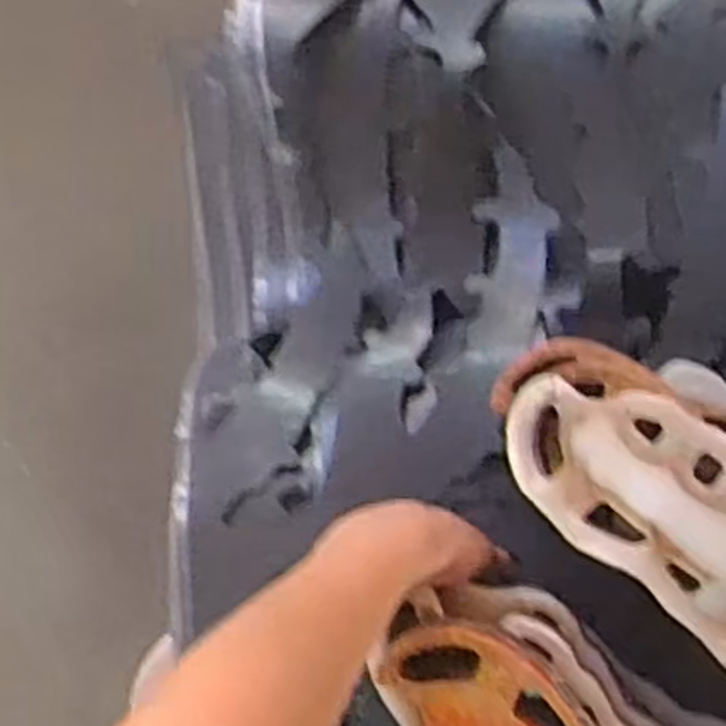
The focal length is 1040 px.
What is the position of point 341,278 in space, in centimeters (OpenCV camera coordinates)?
(-1.3, -6.0, 77.7)

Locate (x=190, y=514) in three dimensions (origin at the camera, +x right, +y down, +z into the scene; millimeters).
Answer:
(-102, 93, 646)

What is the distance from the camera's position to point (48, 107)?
115.4 cm

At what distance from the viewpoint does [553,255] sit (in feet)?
2.29

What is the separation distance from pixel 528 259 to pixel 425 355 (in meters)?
0.10

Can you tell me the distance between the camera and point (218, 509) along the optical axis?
0.65 metres

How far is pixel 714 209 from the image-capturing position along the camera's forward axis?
61.0 centimetres

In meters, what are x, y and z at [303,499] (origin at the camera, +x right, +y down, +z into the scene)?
(-0.034, 0.084, 0.644)

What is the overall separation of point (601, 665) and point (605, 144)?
36.7 centimetres

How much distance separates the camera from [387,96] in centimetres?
76.5

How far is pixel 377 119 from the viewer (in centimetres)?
76.9

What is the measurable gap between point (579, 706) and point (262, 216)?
0.45 meters

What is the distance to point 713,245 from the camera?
607 millimetres

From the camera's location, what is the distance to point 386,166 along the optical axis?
768mm

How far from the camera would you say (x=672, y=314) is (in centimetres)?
62.8

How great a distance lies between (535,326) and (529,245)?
61mm
